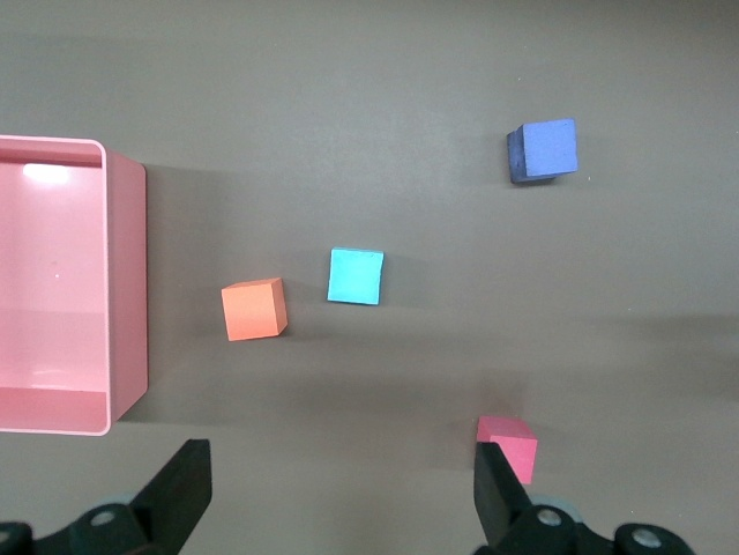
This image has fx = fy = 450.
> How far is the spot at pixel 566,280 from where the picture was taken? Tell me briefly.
Depth: 57.8 centimetres.
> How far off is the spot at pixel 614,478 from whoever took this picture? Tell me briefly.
Depth: 61.0 centimetres.
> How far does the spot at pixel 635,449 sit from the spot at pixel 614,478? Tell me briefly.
Roughly 4.9 centimetres.
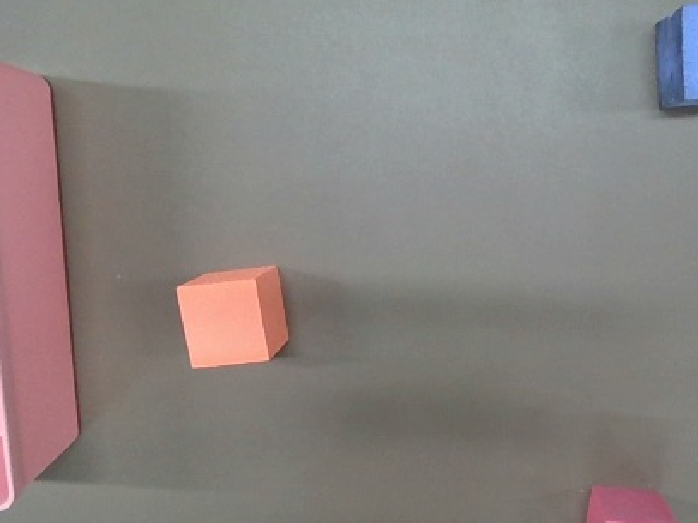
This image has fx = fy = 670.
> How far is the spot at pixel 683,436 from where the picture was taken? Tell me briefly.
Depth: 51.0 centimetres.
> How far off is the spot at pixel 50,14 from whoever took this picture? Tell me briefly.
Depth: 54.6 centimetres.
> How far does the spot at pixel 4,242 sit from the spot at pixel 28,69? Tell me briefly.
Roughly 14.9 centimetres.
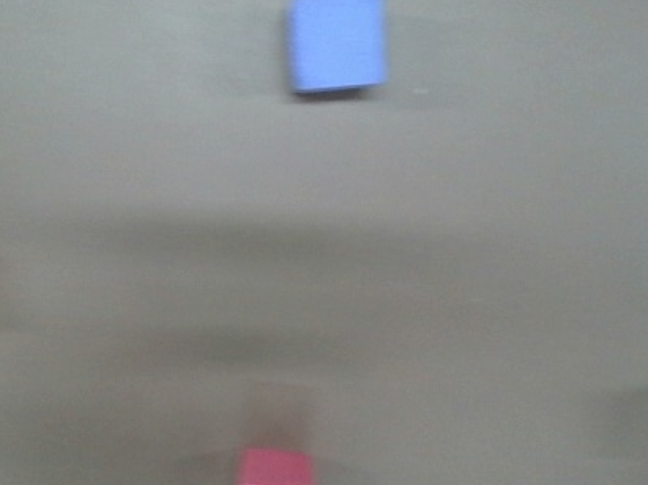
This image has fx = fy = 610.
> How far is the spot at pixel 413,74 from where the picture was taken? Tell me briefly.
Depth: 49.0 centimetres.
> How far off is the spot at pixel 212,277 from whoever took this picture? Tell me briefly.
Depth: 50.3 centimetres.
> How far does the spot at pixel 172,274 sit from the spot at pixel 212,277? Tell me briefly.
Roughly 3.3 centimetres.
